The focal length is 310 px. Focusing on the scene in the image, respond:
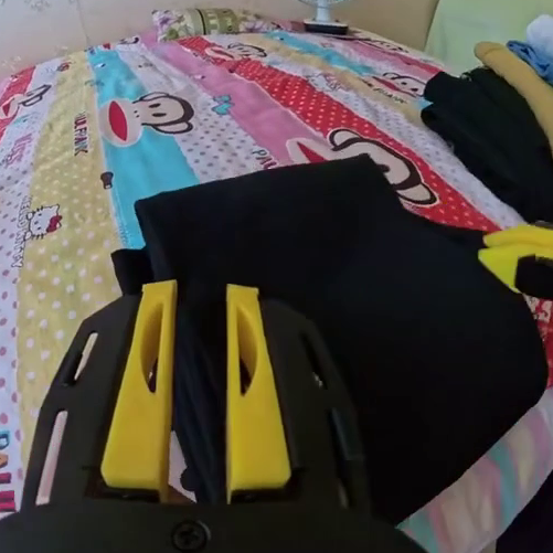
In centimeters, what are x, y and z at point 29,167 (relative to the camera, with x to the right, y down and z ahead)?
(-40.3, -19.5, 39.4)

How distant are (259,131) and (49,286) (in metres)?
0.413

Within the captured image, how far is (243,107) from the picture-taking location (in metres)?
0.565

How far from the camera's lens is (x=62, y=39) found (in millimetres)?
958

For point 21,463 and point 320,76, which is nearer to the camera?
point 21,463

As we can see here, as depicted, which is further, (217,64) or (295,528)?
(217,64)

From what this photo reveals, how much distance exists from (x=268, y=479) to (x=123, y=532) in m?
0.033

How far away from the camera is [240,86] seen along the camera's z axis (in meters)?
0.640

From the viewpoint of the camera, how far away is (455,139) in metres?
0.528

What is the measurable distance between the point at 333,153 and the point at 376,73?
0.619 m

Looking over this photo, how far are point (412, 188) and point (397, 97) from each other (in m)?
0.436

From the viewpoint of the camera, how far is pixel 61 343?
222 mm

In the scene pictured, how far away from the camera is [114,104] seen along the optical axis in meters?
0.553

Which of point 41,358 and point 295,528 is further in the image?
point 41,358

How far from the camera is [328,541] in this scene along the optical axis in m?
0.045

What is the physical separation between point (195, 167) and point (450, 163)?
0.430 metres

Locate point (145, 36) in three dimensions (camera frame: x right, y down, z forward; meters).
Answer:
(-0.529, -1.114, 1.096)

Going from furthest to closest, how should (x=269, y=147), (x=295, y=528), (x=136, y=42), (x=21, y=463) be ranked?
(x=136, y=42) → (x=269, y=147) → (x=21, y=463) → (x=295, y=528)

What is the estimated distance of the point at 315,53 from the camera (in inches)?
37.11

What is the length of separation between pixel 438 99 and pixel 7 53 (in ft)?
5.534

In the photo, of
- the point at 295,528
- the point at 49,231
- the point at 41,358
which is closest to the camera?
the point at 295,528

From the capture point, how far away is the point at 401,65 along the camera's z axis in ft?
3.123

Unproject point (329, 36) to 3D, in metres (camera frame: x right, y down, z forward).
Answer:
(0.295, -1.068, 1.184)
